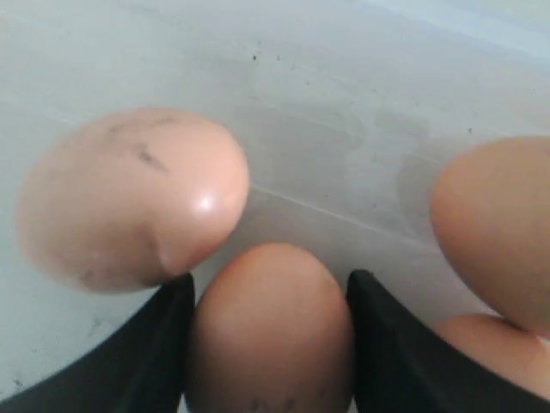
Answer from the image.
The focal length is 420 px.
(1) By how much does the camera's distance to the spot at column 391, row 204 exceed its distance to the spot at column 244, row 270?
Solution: by 2.5 cm
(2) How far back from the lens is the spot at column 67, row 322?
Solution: Close to 13.6 cm.
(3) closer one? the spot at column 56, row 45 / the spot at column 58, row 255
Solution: The spot at column 58, row 255, by the look of it.
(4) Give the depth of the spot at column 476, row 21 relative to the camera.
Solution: It's about 11.8 cm away.
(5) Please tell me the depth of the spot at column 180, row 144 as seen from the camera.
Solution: That's 9.4 cm.
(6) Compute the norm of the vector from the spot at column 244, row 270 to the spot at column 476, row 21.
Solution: Just about 9.2 cm.
